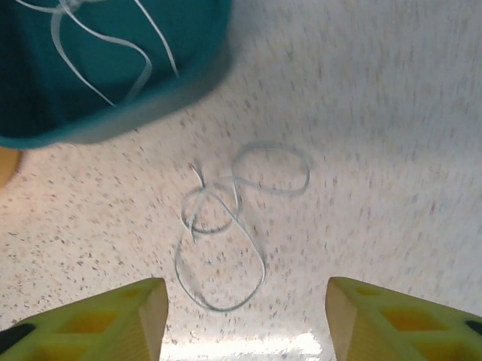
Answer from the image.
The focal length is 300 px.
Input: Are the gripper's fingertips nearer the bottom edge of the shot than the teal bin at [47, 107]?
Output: yes
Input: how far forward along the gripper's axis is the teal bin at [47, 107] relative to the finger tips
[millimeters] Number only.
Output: 148
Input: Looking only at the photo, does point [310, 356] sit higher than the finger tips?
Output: no
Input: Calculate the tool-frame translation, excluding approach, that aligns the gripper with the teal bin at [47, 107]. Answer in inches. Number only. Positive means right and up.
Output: (-5.7, 1.1)
